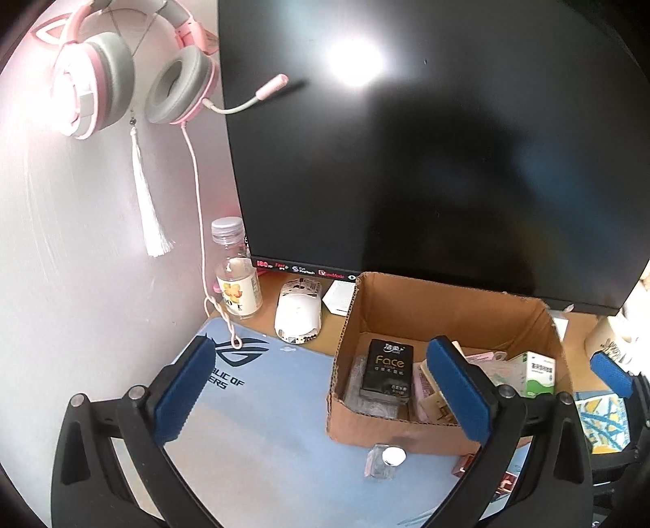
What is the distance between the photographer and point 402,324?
29.3 centimetres

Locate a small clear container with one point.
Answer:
(384,461)

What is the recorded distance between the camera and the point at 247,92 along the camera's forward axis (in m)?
0.17

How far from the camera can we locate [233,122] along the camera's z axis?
197 mm

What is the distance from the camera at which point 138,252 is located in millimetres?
248

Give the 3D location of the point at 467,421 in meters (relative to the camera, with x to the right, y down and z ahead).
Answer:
(0.049, 0.052, 0.062)

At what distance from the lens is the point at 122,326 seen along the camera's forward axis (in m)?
0.23

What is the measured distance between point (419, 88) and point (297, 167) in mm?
128

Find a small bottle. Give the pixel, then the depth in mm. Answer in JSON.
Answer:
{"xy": [238, 280], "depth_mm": 305}

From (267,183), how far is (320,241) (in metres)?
0.08

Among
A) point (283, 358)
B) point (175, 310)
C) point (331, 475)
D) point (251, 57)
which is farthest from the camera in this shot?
point (175, 310)

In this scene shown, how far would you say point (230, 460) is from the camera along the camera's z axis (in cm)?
18.5

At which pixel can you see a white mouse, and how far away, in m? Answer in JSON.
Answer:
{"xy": [297, 315], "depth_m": 0.324}

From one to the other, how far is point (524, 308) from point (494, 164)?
0.18m

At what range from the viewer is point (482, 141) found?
0.15 m

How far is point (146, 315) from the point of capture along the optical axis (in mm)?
273

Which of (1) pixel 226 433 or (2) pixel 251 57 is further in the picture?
(1) pixel 226 433

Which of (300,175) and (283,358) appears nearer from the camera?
(300,175)

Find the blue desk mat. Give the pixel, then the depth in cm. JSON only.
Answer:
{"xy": [260, 410], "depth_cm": 23.7}

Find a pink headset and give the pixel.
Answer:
[130, 77]

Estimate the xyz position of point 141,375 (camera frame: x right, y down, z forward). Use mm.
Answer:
(-255, 154, 263)

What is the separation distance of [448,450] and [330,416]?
12.5 cm
